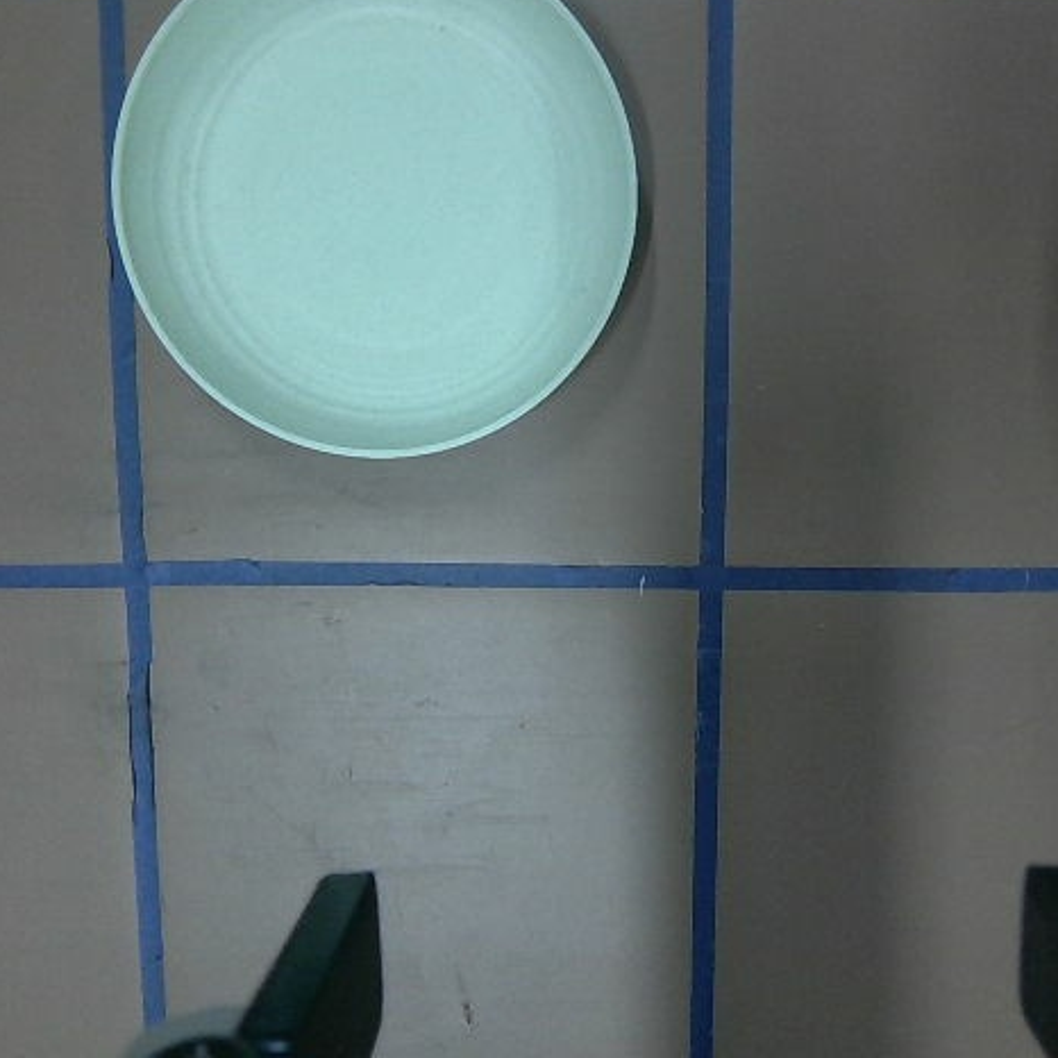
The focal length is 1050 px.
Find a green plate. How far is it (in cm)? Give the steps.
Pixel: (375, 166)
Edge pixels: (114, 212), (634, 212)
Apparent size = 634 - 114 = 520 px
Actual size: about 20.0 cm
Depth = focal length * actual size / apparent size = 1050 * 20.0 / 520 = 40.4 cm
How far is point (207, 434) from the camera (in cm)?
43.7
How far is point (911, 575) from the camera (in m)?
0.439
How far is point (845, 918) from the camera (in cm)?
45.7
